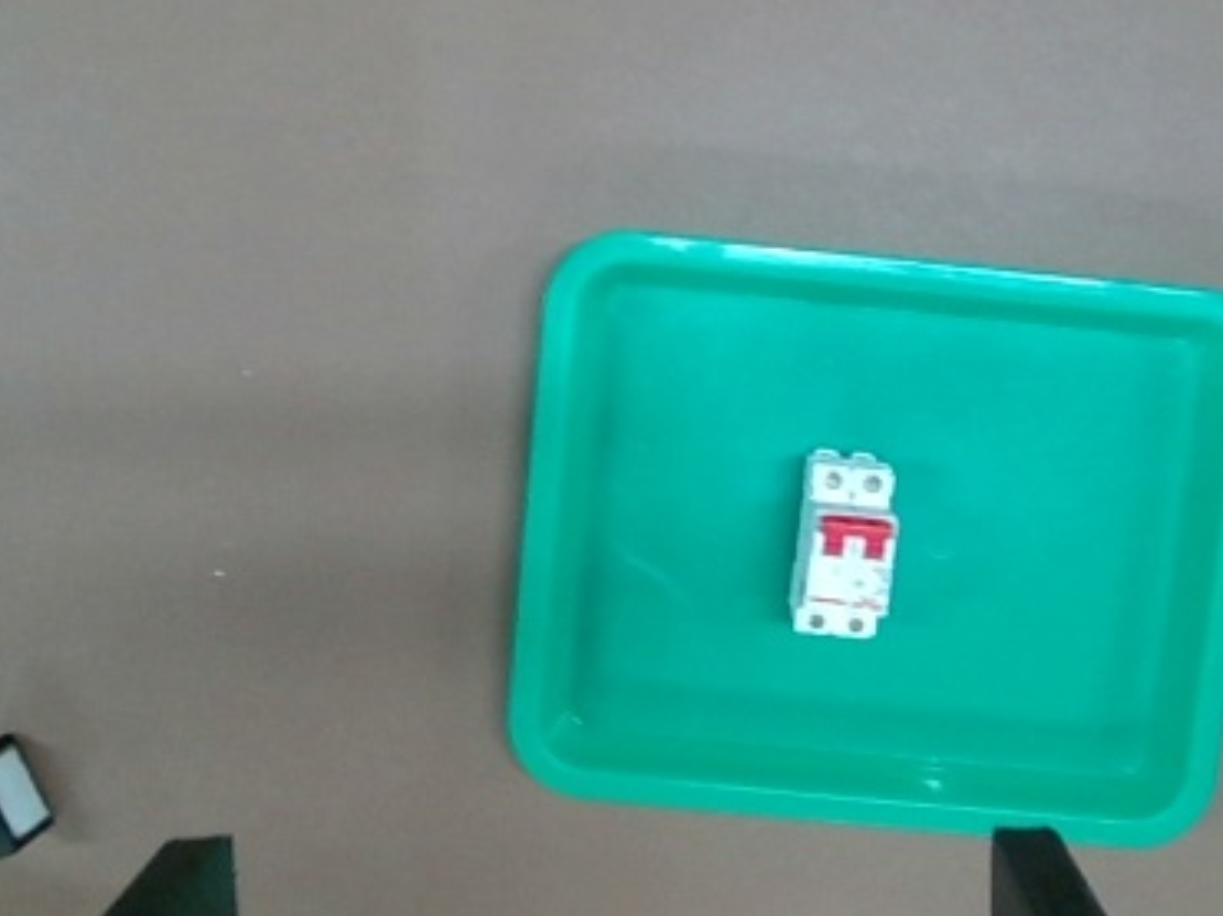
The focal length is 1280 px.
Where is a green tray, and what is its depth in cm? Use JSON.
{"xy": [1069, 424], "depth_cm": 60.3}
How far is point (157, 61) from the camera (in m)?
0.587
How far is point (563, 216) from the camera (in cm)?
59.4
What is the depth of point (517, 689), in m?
0.596
